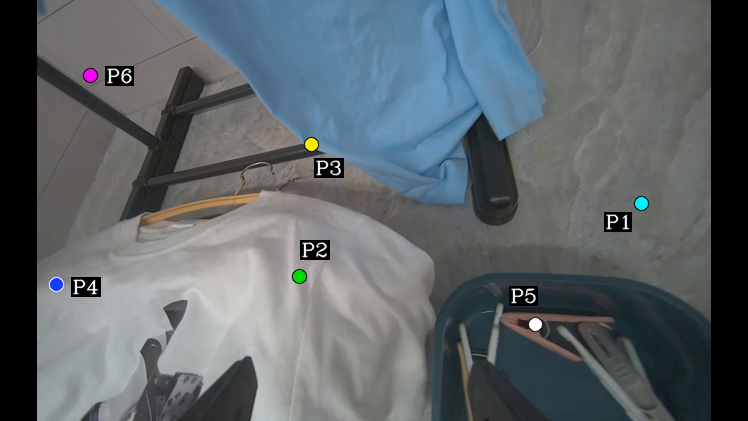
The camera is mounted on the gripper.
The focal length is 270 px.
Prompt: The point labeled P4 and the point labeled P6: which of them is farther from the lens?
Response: the point labeled P6

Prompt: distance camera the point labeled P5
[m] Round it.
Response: 0.23 m

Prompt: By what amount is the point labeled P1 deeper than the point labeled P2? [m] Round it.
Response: 0.07 m

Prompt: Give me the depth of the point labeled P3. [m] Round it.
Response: 0.23 m

